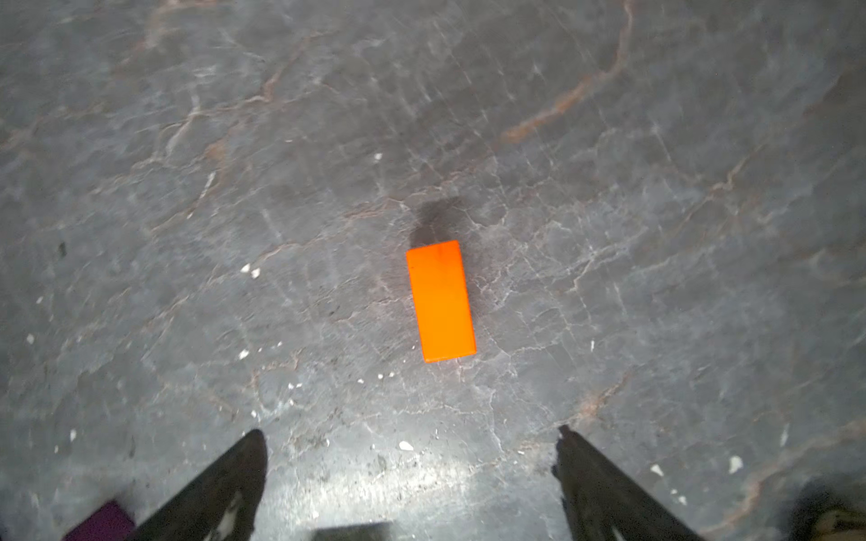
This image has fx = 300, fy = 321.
### How deep is the orange brick at column 440, row 300 relative to the fingertips, in the gripper's pointing direction?
A) 4.7 inches
B) 3.1 inches
B

### The orange brick at column 440, row 300 — how much sideways and how much up or down to line up?
0.4 inches to the right and 0.0 inches up.

